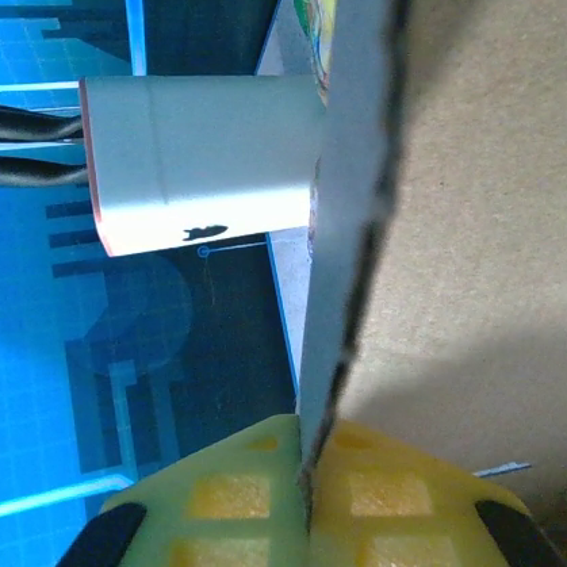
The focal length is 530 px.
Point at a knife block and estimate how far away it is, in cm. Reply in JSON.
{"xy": [198, 160], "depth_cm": 41.4}
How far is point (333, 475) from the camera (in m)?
0.07
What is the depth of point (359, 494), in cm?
6.9
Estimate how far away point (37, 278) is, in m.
0.72
